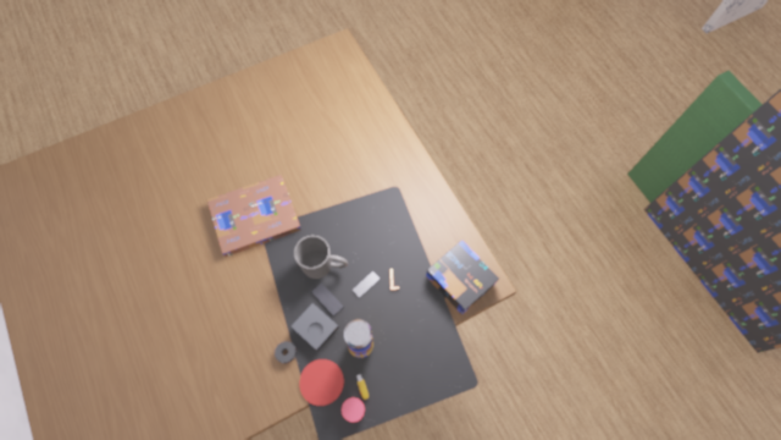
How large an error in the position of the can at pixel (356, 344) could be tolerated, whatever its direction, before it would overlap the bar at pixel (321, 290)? 2 in
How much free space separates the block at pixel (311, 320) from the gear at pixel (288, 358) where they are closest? 1 in
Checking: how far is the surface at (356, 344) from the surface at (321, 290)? 8 in
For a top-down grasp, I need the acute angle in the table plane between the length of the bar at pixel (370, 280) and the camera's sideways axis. 44°
